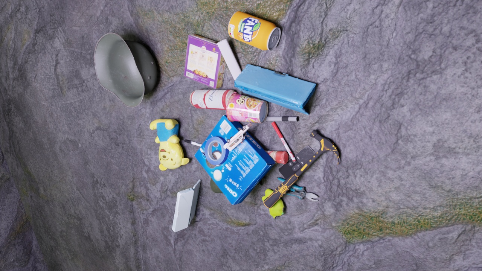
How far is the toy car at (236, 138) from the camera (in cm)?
108.9
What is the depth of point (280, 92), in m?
0.99
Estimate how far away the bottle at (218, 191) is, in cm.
122.5
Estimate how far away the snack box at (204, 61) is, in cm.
115.8
